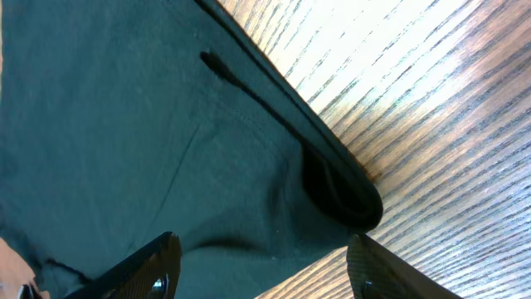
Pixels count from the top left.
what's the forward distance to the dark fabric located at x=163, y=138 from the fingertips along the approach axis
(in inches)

4.4 inches

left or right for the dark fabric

left

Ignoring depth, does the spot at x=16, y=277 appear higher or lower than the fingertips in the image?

lower

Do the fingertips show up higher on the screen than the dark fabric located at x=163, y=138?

no

